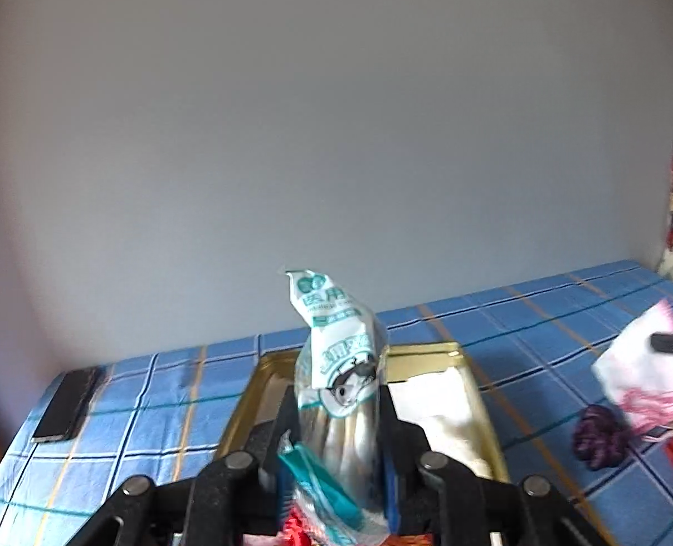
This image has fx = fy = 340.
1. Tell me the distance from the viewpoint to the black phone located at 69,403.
32.9cm
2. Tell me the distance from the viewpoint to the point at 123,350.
43.0cm
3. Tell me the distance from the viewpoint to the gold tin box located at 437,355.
31.0cm
